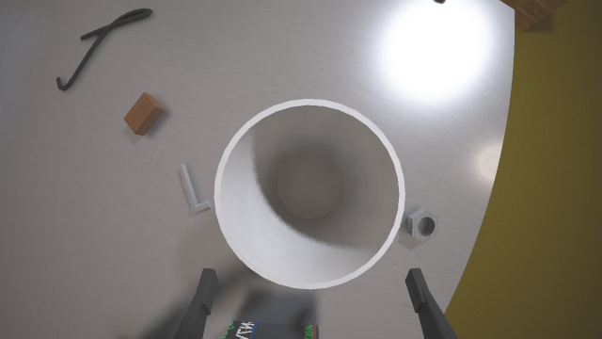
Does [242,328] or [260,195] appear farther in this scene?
[242,328]

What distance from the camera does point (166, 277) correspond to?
237 millimetres

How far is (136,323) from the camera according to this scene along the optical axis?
23.9 cm

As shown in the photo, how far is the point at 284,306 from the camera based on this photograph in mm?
233

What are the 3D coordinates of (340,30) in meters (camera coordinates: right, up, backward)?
(0.037, 0.130, -0.233)

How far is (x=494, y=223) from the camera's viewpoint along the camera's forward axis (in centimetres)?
112.5

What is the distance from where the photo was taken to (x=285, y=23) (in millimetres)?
235

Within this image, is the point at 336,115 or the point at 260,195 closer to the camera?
the point at 336,115

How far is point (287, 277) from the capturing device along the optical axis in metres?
0.125

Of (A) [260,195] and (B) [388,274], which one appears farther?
(B) [388,274]

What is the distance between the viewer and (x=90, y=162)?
9.54 inches

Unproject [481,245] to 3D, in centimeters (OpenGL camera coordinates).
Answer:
(89.6, -37.7, -112.7)

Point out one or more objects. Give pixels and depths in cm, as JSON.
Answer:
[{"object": "nut", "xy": [431, 226], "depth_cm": 22.2}, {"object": "cup", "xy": [309, 194], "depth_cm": 22.9}, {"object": "hex key", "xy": [191, 193], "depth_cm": 23.0}, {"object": "block", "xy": [143, 114], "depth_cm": 22.3}]

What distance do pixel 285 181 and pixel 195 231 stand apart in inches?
3.82

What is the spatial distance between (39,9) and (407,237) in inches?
24.92

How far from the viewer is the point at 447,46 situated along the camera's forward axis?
22.9 cm

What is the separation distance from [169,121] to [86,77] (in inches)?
5.74

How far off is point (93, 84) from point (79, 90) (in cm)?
2.6
